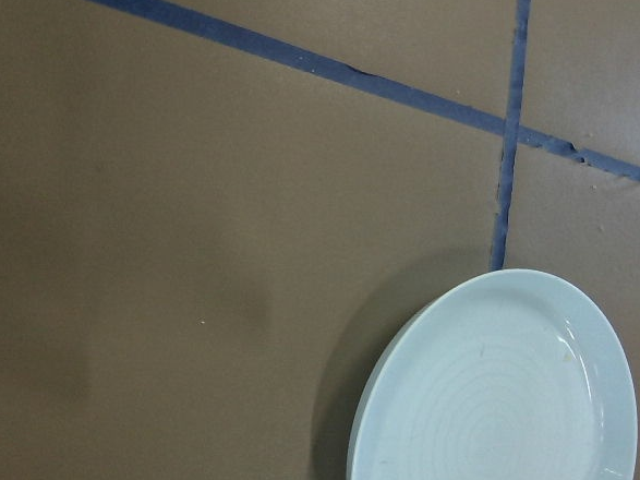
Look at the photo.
[request] Tell me the distance from the viewpoint to point (262, 285). Give it in cm. A rough figure will do. Digits only.
[reply] 22
[request] What's the camera depth reading for point (355, 381) in cm? A rough figure will do. Digits only.
[reply] 24
[request] If I'm looking through this camera, how far away is point (65, 109) in cm? A rough figure will do. Digits only.
[reply] 19
[request] Work out how far point (342, 114) is from the camera's viewpoint. Give it in cm. A rough figure will do. Digits only.
[reply] 24
[request] Give me the direct distance from point (342, 114) to point (65, 109). Give it in cm. A rough figure will do. Digits only.
[reply] 12
[request] how far between point (358, 409) and point (262, 285)
Give it in cm. A rough figure will do. Digits only.
[reply] 7
[request] I'd like the distance from the camera to point (37, 150). Give it in cm. A rough figure will do. Digits only.
[reply] 18
